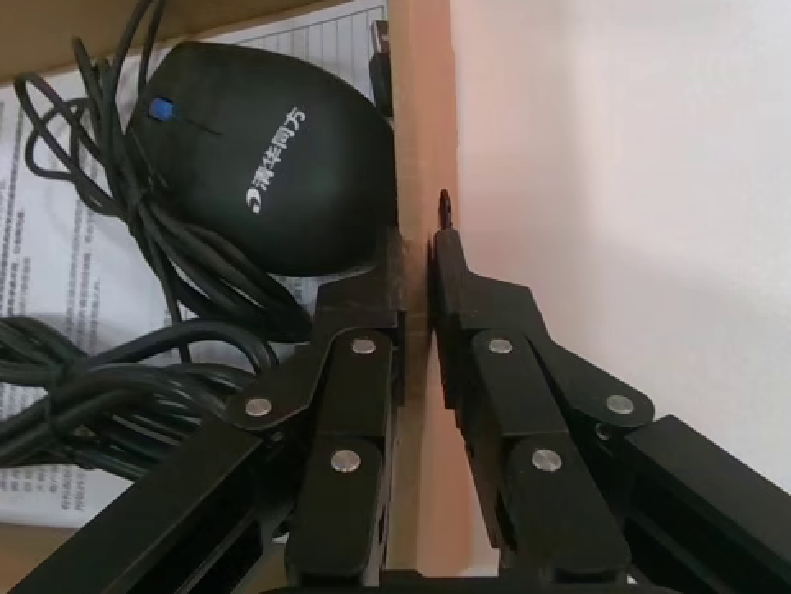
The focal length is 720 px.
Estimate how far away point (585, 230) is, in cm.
18.3
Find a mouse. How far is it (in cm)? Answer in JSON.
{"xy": [261, 137], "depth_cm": 18.3}
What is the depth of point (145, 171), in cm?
19.9
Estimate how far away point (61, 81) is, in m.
0.26
